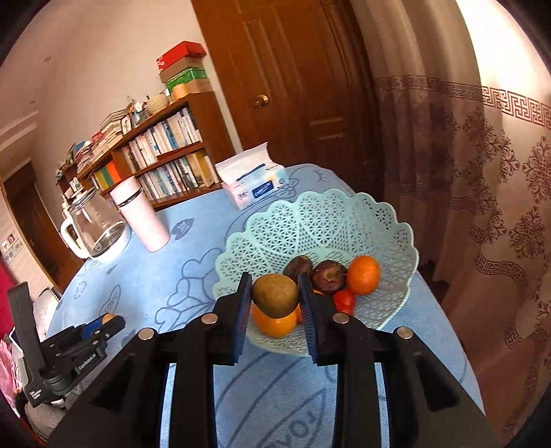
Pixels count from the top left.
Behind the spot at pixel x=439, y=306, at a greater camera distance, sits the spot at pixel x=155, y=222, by 24 centimeters.
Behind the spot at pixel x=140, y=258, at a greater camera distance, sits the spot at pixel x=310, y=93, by 52 centimeters.
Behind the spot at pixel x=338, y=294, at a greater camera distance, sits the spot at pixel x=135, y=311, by 8 centimeters.
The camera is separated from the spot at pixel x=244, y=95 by 99 centimeters.
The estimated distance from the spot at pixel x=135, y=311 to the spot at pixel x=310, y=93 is 112 centimeters.
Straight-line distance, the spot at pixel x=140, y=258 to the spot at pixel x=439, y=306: 53 centimeters.
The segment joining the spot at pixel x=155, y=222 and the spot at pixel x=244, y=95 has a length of 92 centimeters.
